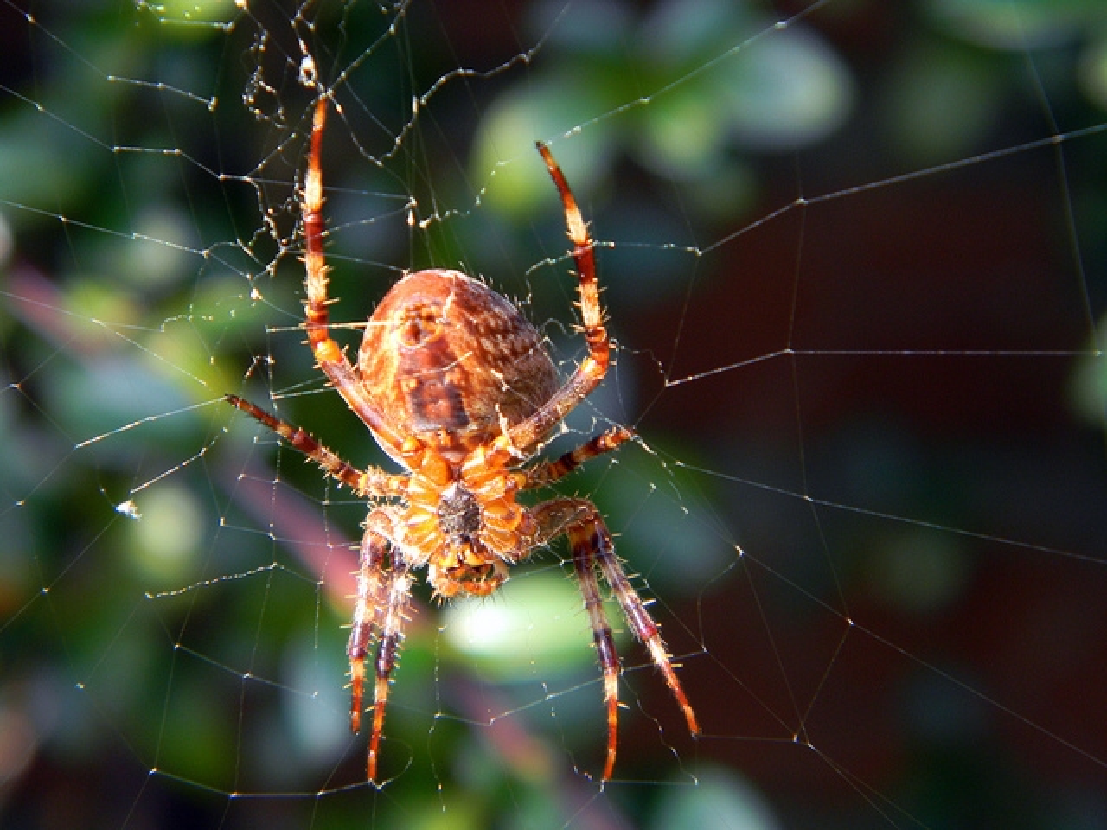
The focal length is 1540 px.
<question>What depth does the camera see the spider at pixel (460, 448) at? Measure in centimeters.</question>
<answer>6.5 cm</answer>
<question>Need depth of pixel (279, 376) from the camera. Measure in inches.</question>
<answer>2.8 in</answer>
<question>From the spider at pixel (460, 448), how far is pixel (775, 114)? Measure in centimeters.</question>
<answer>2.0 cm</answer>
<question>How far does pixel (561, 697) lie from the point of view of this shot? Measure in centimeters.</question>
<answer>7.1 cm</answer>
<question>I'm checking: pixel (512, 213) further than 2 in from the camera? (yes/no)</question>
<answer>yes</answer>
